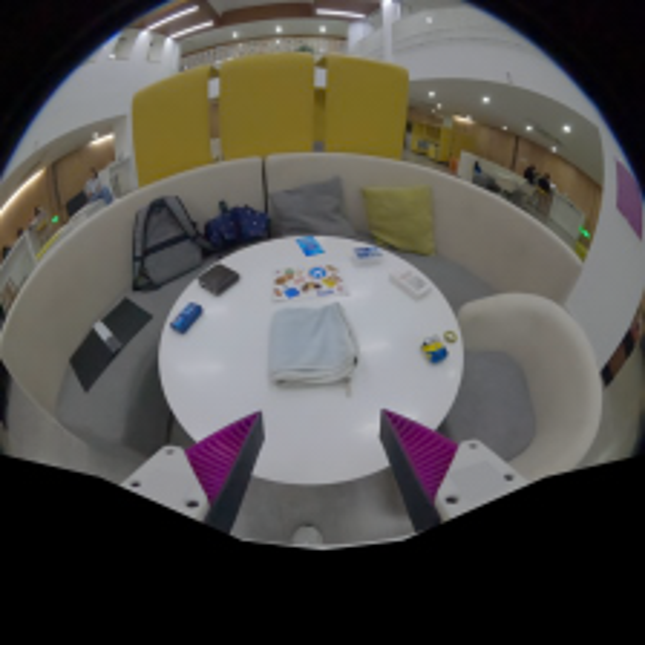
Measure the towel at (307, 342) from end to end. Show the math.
Actual span ≈ 18.8 cm
Endpoints: (272, 342), (355, 342)
Span in the image = 355 - 272 = 83 px
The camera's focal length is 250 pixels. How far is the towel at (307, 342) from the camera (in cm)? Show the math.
Depth = focal length * actual span / span in the image = 250 * 18.8 / 83 = 56.6 cm
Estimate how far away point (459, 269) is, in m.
1.298
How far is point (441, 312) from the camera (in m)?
0.676
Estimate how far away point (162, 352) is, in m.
0.553
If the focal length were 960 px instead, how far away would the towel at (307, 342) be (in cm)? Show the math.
Depth = focal length * actual span / span in the image = 960 * 18.8 / 83 = 217.4 cm
